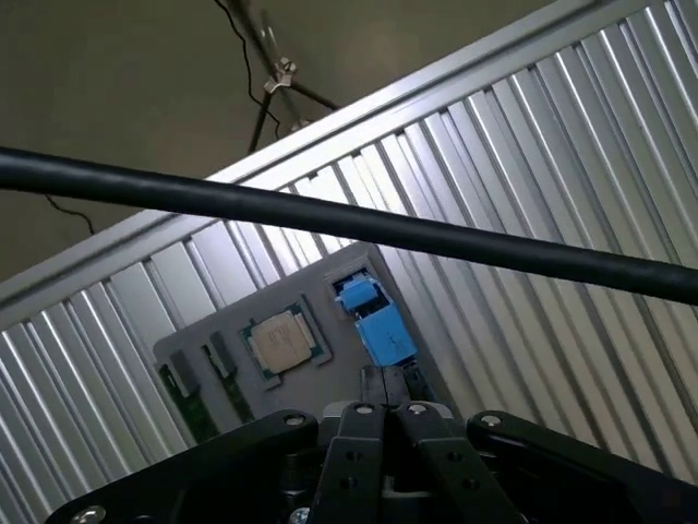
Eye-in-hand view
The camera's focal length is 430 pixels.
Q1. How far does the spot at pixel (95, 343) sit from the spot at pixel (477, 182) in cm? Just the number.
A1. 35

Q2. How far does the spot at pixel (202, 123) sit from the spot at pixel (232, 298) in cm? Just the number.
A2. 98

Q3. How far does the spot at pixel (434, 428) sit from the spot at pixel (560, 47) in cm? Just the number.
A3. 37

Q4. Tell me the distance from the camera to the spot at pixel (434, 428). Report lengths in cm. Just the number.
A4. 10

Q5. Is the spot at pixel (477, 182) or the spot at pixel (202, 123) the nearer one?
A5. spot at pixel (477, 182)

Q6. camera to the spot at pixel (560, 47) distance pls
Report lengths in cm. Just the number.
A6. 35

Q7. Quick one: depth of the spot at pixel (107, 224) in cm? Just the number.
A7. 121

